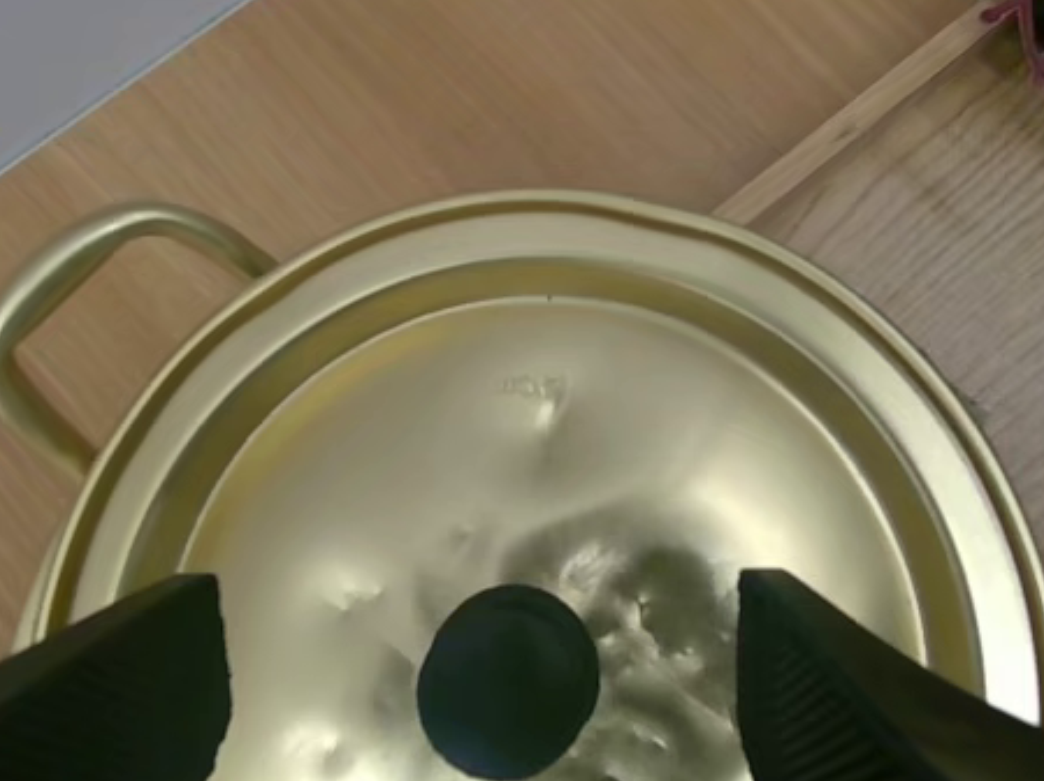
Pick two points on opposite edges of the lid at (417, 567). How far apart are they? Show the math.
Actual size: about 16.5 cm
Endpoints: (49, 567), (1038, 567)
Size in pixels = 1038 - 49 = 989 px
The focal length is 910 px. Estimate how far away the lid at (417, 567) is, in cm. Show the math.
Depth = focal length * actual size / size in pixels = 910 * 16.5 / 989 = 15.2 cm
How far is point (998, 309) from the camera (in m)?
0.232
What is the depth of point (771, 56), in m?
0.261
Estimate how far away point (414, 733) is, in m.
0.145
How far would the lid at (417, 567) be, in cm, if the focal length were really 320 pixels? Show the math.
Depth = focal length * actual size / size in pixels = 320 * 16.5 / 989 = 5.3 cm
